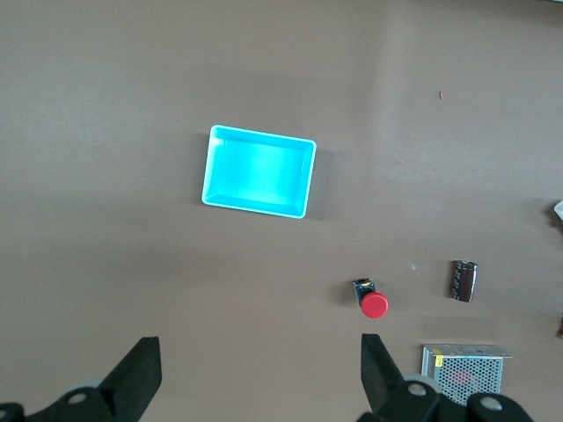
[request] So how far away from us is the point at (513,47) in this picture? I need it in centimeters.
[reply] 52.0
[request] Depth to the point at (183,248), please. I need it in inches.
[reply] 21.4
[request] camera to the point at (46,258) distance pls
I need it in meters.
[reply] 0.541
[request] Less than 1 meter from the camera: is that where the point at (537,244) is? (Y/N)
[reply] Y
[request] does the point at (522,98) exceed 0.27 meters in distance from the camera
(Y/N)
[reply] Y
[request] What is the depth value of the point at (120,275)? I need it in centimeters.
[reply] 54.6
